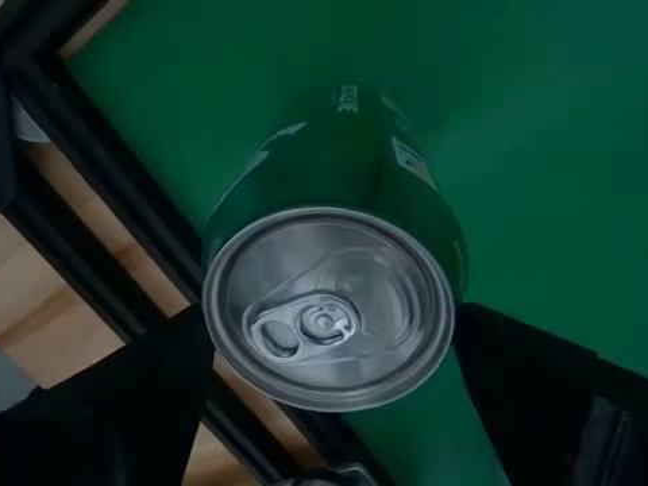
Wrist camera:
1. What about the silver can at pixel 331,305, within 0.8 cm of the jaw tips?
No.
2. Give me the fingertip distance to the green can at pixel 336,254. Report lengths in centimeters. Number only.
2.7
